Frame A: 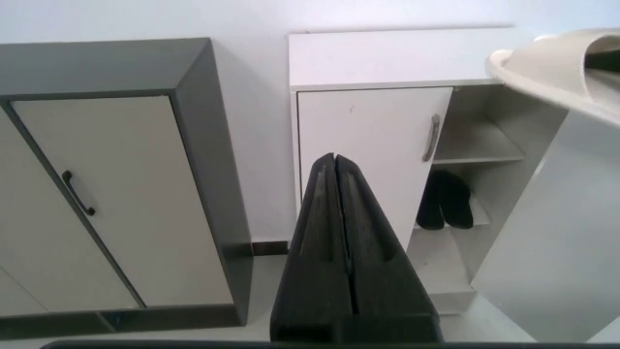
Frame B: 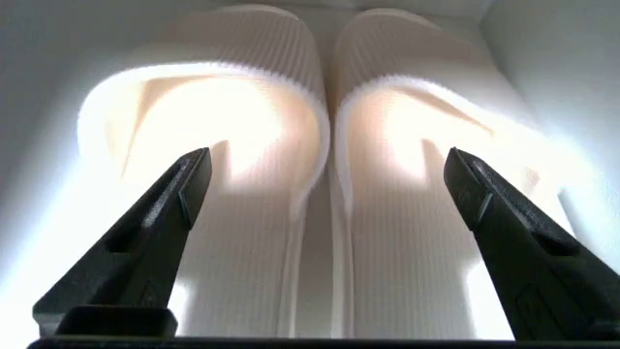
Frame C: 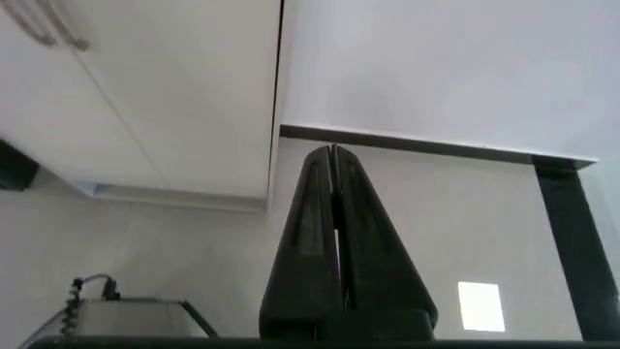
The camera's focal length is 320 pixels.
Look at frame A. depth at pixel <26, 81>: 50cm.
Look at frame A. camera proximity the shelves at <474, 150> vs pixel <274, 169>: The shelves at <474, 150>.
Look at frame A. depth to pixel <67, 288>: 77cm.
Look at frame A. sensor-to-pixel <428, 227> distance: 77cm.
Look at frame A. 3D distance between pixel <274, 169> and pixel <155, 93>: 47cm.
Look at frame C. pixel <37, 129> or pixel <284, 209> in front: Pixel <37, 129>.
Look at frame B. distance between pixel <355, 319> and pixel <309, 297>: 3cm.
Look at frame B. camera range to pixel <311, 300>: 18cm.
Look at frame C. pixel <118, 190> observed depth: 94cm.
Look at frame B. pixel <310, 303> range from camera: 17cm.
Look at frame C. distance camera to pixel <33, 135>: 68cm.
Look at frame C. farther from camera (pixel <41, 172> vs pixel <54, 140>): Pixel <41, 172>.
